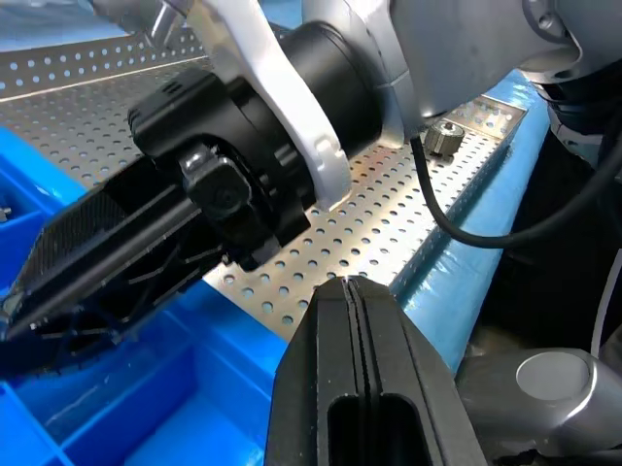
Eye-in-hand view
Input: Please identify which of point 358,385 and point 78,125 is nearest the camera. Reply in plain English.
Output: Going with point 358,385.
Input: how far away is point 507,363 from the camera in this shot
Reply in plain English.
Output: Its depth is about 12.9 inches.
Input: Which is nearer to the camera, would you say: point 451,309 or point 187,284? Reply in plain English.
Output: Closer: point 187,284
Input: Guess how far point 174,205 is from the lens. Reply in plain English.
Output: The depth is 4.0 inches.
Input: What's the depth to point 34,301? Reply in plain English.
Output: Estimated at 3.5 inches.
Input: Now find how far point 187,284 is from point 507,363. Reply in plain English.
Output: Best guess: 12.4 inches.
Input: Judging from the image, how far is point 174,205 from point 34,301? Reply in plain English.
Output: Somewhere around 1.5 inches.
